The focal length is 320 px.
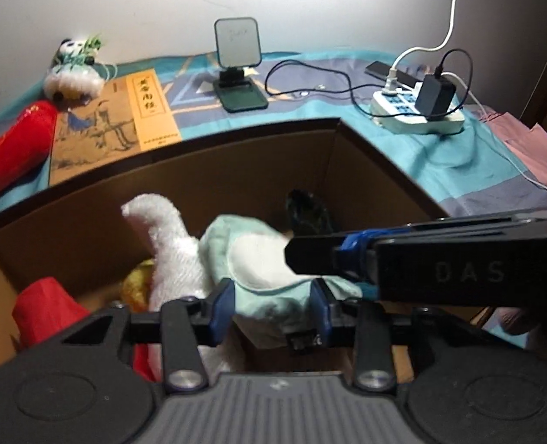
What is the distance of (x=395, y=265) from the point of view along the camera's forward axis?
8.9 centimetres

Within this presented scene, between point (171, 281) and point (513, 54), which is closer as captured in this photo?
point (171, 281)

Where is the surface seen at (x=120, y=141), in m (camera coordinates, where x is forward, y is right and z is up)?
(0.372, -0.197, 0.100)

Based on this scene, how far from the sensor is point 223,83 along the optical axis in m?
0.50

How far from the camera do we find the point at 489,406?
44mm

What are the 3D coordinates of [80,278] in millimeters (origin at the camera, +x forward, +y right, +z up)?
(243, -168, -51)

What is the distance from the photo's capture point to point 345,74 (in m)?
0.57

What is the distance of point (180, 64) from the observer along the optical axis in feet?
1.71

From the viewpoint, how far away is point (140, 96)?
443mm

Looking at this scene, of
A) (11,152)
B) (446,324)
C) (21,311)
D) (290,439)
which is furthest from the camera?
(11,152)

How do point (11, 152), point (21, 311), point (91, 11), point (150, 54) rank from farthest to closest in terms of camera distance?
point (150, 54)
point (91, 11)
point (11, 152)
point (21, 311)

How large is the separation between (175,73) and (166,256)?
1.483 feet

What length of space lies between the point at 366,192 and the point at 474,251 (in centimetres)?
21.0

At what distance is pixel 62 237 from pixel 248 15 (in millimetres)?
495

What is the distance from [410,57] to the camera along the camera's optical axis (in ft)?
2.25

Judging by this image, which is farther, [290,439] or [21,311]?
[21,311]

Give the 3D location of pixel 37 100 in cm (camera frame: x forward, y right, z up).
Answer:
(41.0, -40.2, 19.9)

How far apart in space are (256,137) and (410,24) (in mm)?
640

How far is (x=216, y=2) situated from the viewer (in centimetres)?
45.6

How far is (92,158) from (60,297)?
0.772 ft

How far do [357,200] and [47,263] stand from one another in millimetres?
275

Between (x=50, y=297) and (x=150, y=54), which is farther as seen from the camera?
(x=150, y=54)

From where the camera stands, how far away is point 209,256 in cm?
19.0
